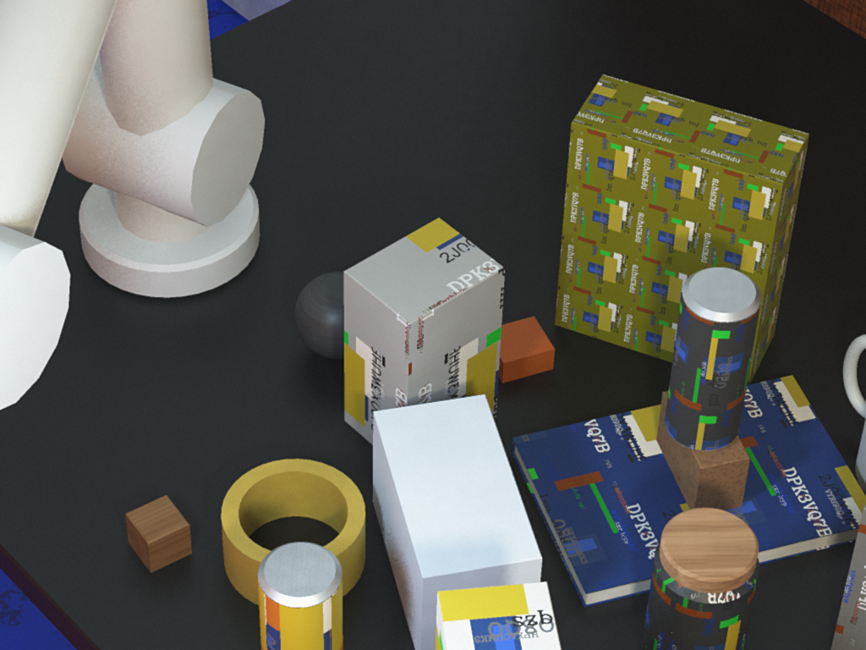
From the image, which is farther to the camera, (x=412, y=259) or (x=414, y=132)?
(x=414, y=132)

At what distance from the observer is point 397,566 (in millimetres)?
1591

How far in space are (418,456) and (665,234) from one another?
0.881 ft

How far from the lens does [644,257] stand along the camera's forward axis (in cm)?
171.1

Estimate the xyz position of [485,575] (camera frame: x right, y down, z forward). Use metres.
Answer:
(0.035, 0.164, 1.502)

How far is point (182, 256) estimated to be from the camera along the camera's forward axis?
1.793 meters

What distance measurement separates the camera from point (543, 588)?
1.341 metres

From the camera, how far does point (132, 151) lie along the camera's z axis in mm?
1733

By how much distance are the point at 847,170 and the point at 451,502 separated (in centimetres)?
58.4

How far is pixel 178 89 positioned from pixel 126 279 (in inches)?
7.00

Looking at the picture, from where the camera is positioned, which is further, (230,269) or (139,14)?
(230,269)

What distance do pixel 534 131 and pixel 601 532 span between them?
1.531 ft

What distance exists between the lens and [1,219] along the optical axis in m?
1.395

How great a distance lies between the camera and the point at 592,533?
162.3cm

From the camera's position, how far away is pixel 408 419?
158.9 centimetres

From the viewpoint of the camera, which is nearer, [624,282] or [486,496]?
[486,496]

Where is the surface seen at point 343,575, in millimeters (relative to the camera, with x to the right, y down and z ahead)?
(-62, 173, 1582)

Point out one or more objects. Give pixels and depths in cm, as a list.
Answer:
- jar (702,583): 144.8 cm
